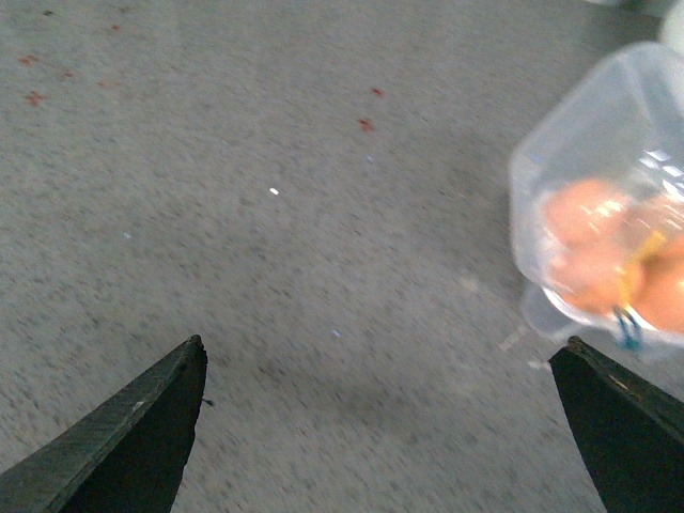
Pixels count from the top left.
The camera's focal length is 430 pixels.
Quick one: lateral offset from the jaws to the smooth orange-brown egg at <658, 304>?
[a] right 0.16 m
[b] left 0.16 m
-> a
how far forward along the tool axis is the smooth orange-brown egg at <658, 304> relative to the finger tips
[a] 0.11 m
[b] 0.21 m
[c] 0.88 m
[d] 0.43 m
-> a
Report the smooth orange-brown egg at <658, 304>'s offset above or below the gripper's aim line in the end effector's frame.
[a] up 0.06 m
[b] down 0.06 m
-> b
